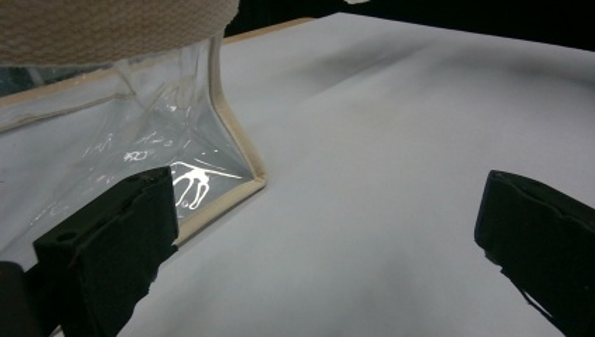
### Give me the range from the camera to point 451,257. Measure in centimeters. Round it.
17 cm

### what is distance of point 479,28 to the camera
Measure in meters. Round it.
0.63 m

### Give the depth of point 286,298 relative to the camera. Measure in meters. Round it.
0.15 m

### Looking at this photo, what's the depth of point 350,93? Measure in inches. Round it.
14 in

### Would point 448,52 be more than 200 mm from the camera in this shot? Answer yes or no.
yes

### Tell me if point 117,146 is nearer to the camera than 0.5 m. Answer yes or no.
yes

